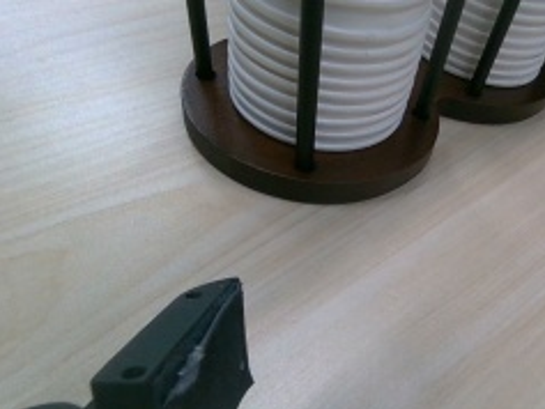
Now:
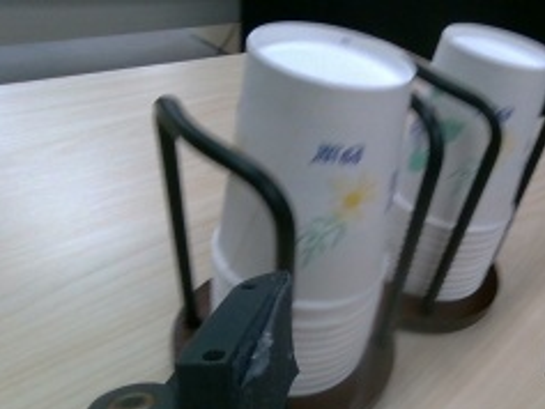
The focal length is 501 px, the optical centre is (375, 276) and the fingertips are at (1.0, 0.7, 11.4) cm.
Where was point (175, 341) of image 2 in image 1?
[188, 95]
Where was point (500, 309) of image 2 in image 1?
out of view
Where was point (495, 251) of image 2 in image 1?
out of view
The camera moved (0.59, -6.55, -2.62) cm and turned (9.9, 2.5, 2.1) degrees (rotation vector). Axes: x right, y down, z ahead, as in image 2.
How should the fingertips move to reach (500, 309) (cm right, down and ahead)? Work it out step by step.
Match in image 1: out of view, so can't triangulate
Depth by eye ≈ 31.1 cm
Right of the camera = (x - centre x) · depth / focal length = (500 - 375) · 31.1 / 501 = 7.8 cm
Down from the camera = (y - centre y) · depth / focal length = (309 - 276) · 31.1 / 501 = 2.0 cm
Offset = (right, down, depth) - fingertips = (7.8, 2.0, 31.1) - (1.0, 0.7, 11.4) = (6.8, 1.3, 19.7) cm
Between the fingers? no
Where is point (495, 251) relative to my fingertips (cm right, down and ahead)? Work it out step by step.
Match in image 1: out of view, so can't triangulate
Depth by eye ≈ 28.1 cm
Right of the camera = (x - centre x) · depth / focal length = (495 - 375) · 28.1 / 501 = 6.7 cm
Down from the camera = (y - centre y) · depth / focal length = (251 - 276) · 28.1 / 501 = -1.4 cm
Offset = (right, down, depth) - fingertips = (6.7, -1.4, 28.1) - (1.0, 0.7, 11.4) = (5.7, -2.1, 16.7) cm
Between the fingers? no
